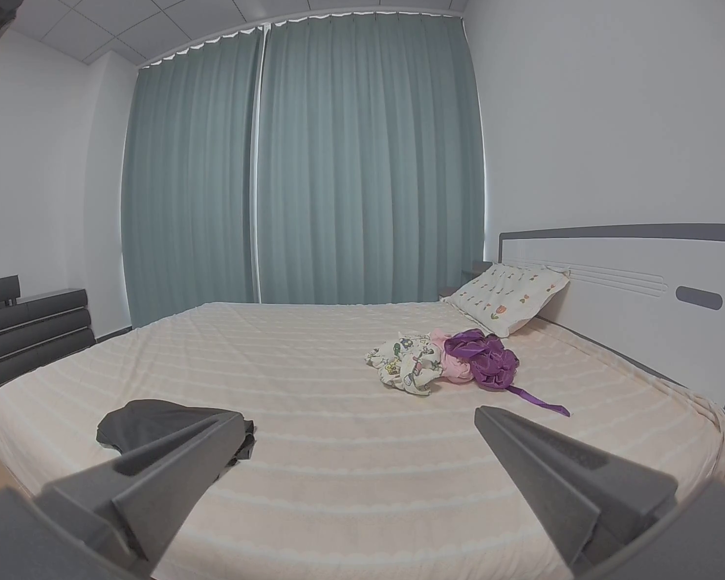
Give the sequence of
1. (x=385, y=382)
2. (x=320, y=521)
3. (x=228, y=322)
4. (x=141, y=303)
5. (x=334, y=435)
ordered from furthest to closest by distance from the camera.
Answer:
(x=141, y=303) > (x=228, y=322) > (x=385, y=382) > (x=334, y=435) > (x=320, y=521)

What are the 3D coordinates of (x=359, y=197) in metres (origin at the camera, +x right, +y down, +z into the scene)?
(-0.022, -0.688, 1.828)

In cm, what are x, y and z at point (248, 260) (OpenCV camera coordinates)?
(-91.7, -23.9, 191.5)

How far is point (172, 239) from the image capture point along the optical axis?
1895mm

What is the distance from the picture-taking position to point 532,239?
3.879ft

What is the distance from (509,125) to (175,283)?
113.13 inches

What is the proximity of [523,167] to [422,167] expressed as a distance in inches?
29.86

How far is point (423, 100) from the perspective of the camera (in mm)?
1674

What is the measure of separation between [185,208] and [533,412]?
2.559 meters

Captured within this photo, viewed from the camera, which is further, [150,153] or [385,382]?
[150,153]

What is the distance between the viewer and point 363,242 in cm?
188.4

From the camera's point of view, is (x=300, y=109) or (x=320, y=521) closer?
(x=320, y=521)

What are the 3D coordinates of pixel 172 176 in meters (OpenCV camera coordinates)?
(-1.687, -1.015, 1.800)

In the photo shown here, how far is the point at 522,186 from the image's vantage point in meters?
1.266

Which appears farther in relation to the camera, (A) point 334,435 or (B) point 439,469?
(A) point 334,435

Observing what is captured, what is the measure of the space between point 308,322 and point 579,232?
4.188ft

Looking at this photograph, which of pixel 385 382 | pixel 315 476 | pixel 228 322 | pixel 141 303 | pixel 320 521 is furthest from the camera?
pixel 141 303

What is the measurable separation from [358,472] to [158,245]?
8.276 feet

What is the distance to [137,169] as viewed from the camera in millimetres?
1775

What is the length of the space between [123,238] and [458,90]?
3.336 meters

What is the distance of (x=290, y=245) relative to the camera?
1.896m

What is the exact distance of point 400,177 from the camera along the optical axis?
1.791m

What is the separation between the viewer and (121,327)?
189.1 centimetres
